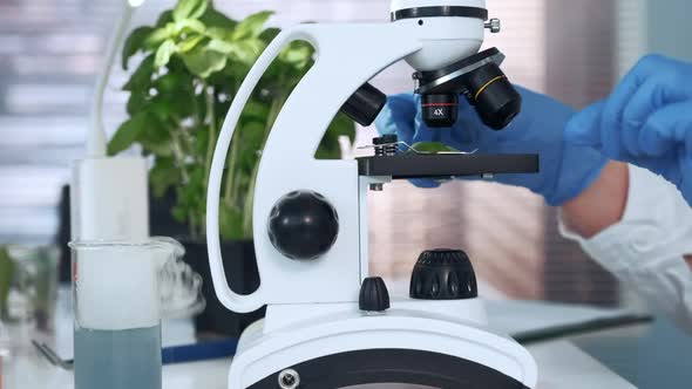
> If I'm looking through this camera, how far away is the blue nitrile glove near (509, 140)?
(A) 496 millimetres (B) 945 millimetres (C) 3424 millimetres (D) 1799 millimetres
(B)
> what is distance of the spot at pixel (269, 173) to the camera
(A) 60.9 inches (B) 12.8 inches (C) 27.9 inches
(C)
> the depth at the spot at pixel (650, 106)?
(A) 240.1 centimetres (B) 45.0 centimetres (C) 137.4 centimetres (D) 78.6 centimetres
(D)
